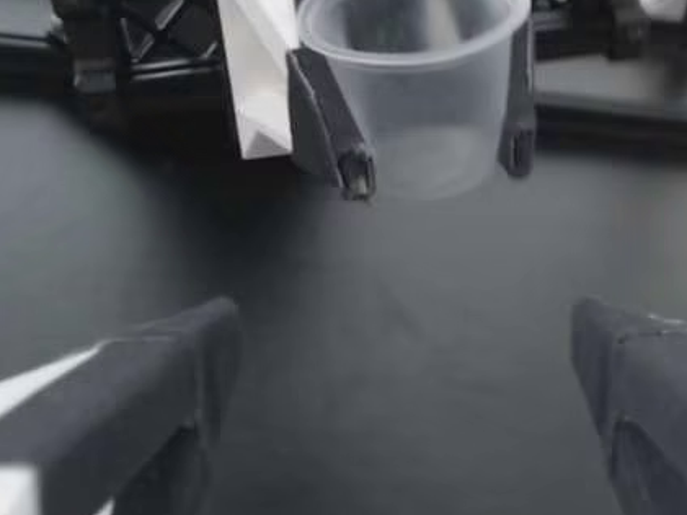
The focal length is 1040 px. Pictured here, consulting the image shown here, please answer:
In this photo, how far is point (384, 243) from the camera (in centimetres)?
46.6

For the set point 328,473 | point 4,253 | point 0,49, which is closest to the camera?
point 328,473

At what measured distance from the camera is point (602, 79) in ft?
2.07

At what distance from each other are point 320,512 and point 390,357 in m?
0.08

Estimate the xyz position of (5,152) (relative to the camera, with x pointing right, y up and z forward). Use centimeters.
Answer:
(-16.0, 5.0, 51.1)

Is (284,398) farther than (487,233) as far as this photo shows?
No

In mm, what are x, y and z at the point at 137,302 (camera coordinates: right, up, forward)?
(-82, -18, 424)

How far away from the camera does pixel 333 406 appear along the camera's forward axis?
14.97 inches

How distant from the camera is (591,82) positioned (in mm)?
624

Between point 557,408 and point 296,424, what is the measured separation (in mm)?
97

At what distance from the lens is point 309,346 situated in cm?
40.7

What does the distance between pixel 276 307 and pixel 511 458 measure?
118 mm

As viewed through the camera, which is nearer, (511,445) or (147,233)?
(511,445)

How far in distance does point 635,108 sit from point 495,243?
6.09 inches

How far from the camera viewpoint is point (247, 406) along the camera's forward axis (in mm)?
379

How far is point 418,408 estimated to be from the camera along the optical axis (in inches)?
14.99

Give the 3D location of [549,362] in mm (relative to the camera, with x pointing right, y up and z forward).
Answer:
(81, -41, 405)

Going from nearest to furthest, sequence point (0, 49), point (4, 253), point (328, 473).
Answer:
1. point (328, 473)
2. point (4, 253)
3. point (0, 49)

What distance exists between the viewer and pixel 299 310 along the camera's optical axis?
0.42 meters

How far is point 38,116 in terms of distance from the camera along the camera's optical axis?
54.1 centimetres

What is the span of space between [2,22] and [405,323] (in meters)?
0.34

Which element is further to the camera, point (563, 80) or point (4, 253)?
point (563, 80)

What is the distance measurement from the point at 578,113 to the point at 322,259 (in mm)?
195
